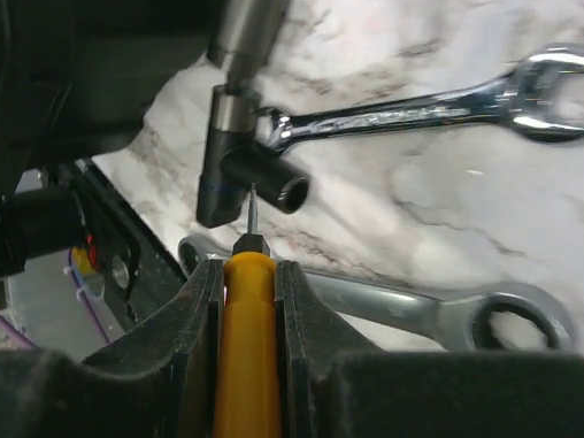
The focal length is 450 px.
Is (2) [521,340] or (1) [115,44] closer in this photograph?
(2) [521,340]

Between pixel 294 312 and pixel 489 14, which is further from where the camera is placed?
pixel 489 14

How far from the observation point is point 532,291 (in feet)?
0.51

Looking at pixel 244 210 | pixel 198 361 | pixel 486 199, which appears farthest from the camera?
pixel 244 210

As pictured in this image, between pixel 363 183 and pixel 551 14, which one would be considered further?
pixel 363 183

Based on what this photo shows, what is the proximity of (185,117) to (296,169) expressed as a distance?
0.336 ft

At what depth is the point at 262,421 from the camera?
0.278 feet

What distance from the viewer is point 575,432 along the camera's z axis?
31 mm

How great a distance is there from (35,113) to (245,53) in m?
0.10

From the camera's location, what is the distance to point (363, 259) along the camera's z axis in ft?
0.68

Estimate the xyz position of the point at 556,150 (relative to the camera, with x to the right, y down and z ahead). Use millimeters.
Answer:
(83, -22, 143)

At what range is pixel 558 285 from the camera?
0.500 ft

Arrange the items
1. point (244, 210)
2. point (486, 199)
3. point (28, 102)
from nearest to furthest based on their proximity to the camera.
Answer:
point (486, 199), point (28, 102), point (244, 210)

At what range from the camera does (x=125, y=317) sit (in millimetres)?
420

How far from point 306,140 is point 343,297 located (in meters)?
0.07

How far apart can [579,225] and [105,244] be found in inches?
14.70

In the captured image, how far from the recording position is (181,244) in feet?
0.98

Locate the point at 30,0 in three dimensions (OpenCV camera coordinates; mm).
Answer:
(-91, -76, 150)

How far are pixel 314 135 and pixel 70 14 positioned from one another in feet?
0.36

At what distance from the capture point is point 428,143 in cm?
17.2

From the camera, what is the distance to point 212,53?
204mm

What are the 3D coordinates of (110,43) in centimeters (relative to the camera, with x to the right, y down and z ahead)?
(-8.0, -7.7, 19.3)

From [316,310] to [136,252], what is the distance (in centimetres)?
30.8
